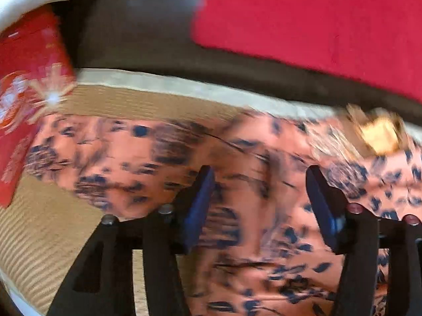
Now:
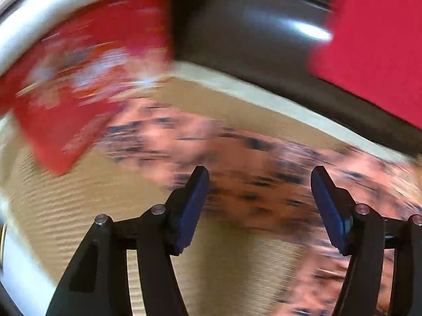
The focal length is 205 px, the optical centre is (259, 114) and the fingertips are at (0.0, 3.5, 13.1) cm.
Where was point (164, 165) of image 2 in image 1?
[72, 172]
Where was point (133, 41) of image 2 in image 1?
[33, 64]
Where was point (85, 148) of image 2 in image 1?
[19, 174]
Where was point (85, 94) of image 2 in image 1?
[6, 123]
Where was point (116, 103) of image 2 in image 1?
[34, 125]
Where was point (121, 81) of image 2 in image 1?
[32, 103]
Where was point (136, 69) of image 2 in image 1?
[42, 89]
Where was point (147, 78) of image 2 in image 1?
[54, 94]
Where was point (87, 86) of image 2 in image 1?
[6, 115]
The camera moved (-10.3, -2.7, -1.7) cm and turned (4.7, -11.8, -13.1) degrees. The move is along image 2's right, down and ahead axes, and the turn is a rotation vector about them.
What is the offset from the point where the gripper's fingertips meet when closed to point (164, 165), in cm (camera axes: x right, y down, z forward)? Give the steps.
Same point in image 1: (72, 172)
Lens distortion: too large to triangulate
Depth ≈ 24.0 cm
Right of the camera ≈ -12.4 cm
Down from the camera ≈ 6.6 cm
From the fingertips = (right, down, depth) − fingertips = (-12.4, 6.6, 24.0) − (0.0, 3.5, 13.1) = (-12.4, 3.1, 10.9) cm
Is that point where the fingertips would close? no
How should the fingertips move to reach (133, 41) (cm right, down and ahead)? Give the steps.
Same point in image 1: (33, 64)
Lens distortion: too large to triangulate
Depth ≈ 23.7 cm
Right of the camera ≈ -17.8 cm
Down from the camera ≈ -10.5 cm
From the fingertips = (right, down, depth) − fingertips = (-17.8, -10.5, 23.7) − (0.0, 3.5, 13.1) = (-17.8, -14.0, 10.6) cm
Is that point where the fingertips would close? no
